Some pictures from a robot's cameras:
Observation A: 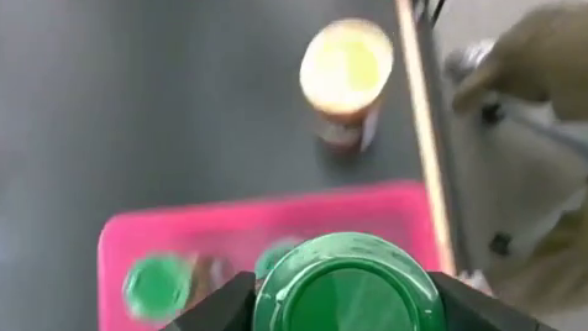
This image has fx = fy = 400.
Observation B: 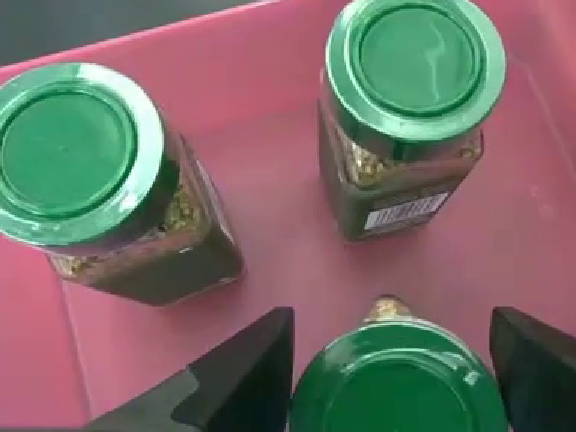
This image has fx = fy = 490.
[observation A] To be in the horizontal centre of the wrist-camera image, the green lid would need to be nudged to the right.
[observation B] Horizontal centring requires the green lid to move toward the left.
